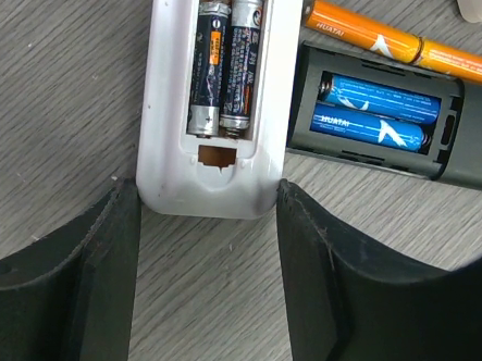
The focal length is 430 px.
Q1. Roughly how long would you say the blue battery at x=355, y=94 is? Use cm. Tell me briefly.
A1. About 4.5 centimetres.

